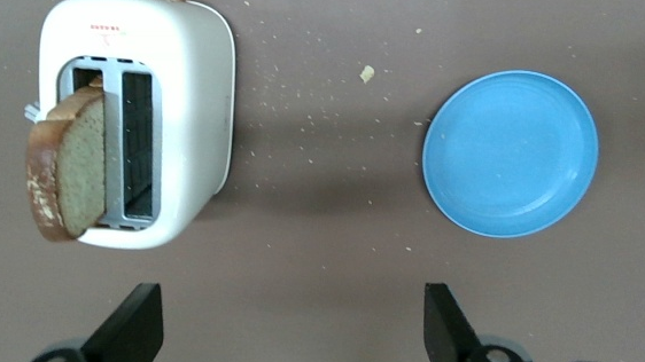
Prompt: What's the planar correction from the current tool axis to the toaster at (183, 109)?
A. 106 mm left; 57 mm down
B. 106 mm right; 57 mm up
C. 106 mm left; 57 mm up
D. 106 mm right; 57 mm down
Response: C

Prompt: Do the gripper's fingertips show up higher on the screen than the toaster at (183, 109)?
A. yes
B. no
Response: B

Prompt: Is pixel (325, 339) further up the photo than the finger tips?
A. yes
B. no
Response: B

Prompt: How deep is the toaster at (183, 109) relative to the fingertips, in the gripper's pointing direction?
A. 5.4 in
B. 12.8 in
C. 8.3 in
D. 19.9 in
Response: C

